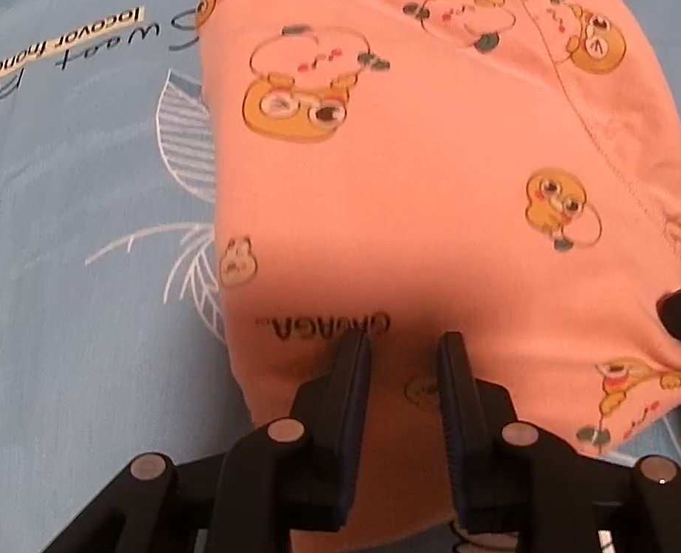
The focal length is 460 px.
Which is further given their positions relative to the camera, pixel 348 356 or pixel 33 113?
pixel 33 113

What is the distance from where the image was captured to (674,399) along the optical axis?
0.110 meters

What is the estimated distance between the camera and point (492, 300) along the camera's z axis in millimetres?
126

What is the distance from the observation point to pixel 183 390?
12.3 cm

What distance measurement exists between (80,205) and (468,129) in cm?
14.1

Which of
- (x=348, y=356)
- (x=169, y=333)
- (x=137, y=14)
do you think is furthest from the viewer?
(x=137, y=14)

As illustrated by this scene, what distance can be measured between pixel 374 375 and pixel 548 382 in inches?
2.01

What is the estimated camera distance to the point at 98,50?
0.183 metres

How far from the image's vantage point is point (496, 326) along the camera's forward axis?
12.5 centimetres

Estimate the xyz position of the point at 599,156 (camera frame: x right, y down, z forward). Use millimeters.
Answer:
(93, -43, 142)

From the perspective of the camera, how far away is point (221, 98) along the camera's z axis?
0.474 ft

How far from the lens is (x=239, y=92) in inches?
5.58

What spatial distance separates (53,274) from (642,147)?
0.722 ft

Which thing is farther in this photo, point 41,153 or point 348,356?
point 41,153

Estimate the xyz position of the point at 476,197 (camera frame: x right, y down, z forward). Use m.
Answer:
(0.041, -0.024, 0.131)

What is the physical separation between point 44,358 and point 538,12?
0.228 metres

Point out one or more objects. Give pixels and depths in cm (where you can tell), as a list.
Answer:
- peach printed garment (431, 163): 13.4 cm
- blue sheet (1, 230)

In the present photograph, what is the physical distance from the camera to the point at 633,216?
0.446 feet
